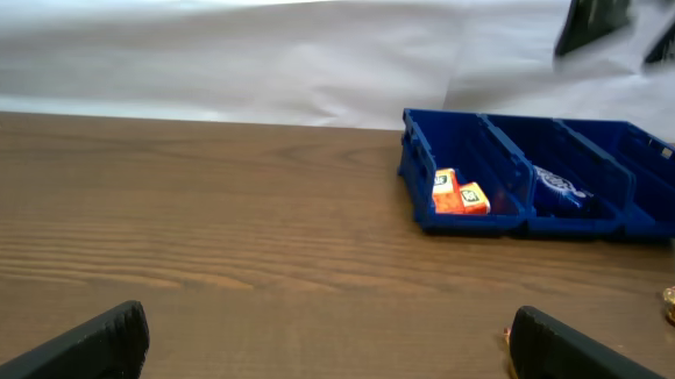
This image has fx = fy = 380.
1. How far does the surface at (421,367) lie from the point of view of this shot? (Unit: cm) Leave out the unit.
27.2
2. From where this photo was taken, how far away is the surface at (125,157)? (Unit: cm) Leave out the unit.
48.5
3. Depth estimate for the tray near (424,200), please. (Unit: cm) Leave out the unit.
39.1
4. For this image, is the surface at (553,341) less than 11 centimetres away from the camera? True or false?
True
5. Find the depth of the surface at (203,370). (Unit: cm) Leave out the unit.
25.4
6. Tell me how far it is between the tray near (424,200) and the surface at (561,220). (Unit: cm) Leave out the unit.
13.8
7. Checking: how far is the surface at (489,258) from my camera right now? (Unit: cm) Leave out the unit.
37.9
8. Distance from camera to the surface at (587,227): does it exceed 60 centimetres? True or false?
False
